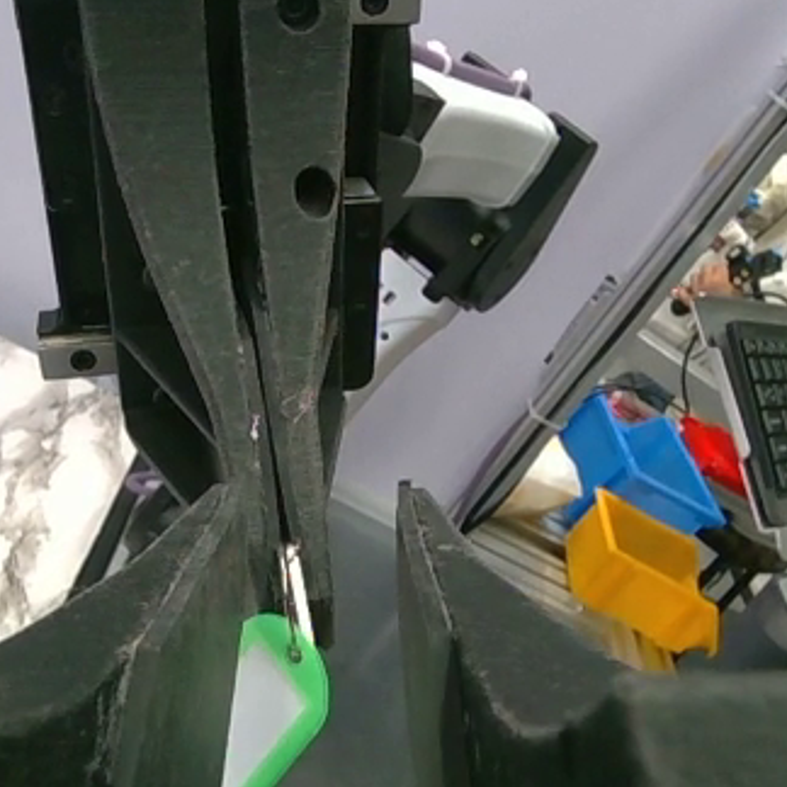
### sideways move needed to align with the green fob located at 265,708? Answer in a sentence.
The arm's lateral step to align the jaws with the green fob located at 265,708 is 9 mm left.

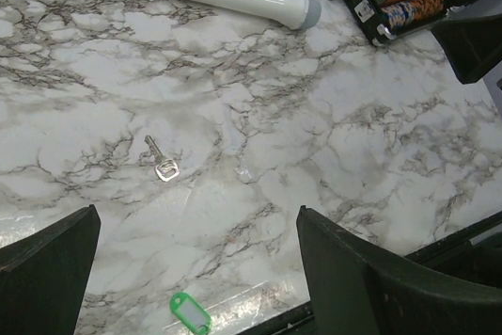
### sideways move needed to align with the grey key? Answer in a sentence.
The arm's lateral step to align the jaws with the grey key is 48 mm left.

